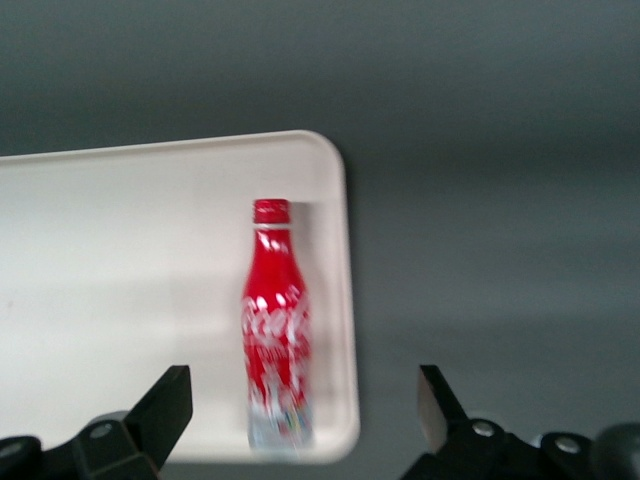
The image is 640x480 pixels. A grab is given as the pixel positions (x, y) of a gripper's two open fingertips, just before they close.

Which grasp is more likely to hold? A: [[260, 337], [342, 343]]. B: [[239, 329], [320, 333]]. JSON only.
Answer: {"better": "B", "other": "finger_hits_object"}

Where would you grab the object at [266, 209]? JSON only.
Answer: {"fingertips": [[237, 323], [323, 323]]}

